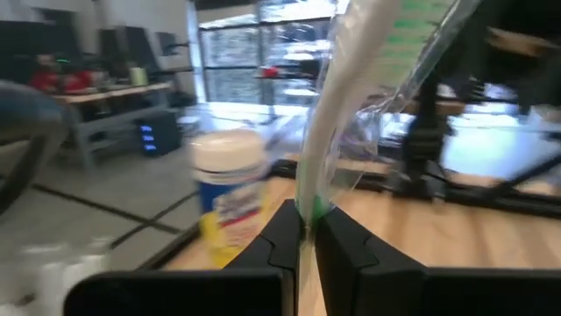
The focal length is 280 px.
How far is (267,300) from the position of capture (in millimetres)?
35

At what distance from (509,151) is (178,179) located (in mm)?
3495

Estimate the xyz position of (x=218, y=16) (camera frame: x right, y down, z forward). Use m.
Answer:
(-1.153, -2.615, 5.114)

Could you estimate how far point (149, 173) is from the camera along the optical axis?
3.202 m

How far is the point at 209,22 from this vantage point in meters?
5.219

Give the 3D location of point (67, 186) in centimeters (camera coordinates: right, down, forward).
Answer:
(-224.8, 27.1, 294.4)

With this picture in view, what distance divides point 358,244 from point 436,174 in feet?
2.151

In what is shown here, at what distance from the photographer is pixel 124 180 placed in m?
3.041

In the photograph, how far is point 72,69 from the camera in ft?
10.700

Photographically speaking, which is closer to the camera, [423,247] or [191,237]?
[423,247]

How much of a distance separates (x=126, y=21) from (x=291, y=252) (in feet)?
18.383

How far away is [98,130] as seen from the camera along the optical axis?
3211 mm

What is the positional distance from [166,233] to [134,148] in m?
2.433

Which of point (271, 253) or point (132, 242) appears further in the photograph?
point (132, 242)

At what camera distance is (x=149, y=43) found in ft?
13.832

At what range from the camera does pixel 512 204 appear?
22.55 inches

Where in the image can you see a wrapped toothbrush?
[337, 114]

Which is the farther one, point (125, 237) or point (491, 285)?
point (125, 237)
